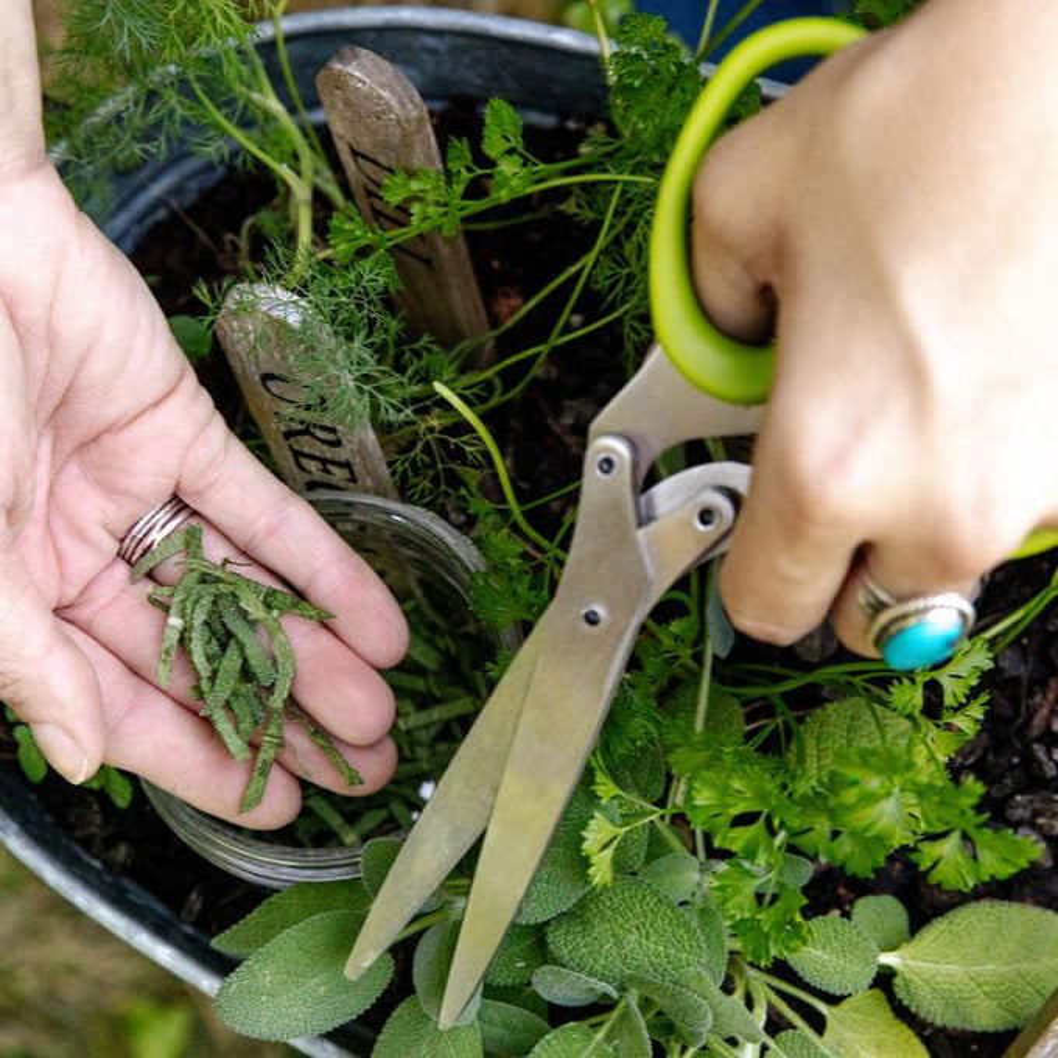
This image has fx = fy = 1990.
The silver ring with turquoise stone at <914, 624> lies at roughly 0.336 metres from the camera.
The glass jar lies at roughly 0.526 metres from the camera.
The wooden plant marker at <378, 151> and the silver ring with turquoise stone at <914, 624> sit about 0.196 metres from each other.
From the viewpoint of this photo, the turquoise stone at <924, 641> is 0.338 metres away.
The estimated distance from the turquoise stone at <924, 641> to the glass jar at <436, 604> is 0.210 metres.
